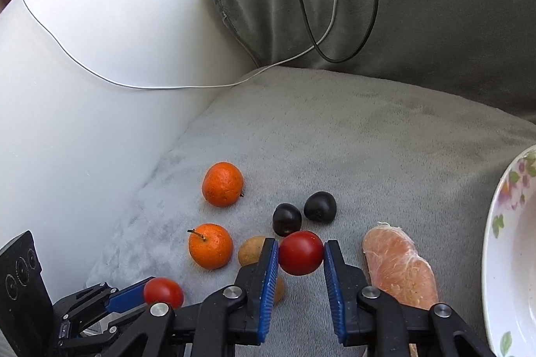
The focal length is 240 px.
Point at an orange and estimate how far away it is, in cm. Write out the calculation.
Location: (221, 188)
Edge pixels: (217, 206), (228, 162)
Apparent size = √((228 - 217)² + (206 - 162)²) = 45 px
Actual size ≈ 4.0 cm
Depth = focal length · actual size / apparent size = 240 · 4.0 / 45 = 21.3 cm
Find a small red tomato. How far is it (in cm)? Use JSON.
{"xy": [301, 248], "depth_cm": 11.9}
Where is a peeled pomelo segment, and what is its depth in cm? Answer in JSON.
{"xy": [399, 271], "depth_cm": 11.7}
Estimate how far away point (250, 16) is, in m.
0.280
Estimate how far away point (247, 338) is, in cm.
6.5
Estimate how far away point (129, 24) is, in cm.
21.0
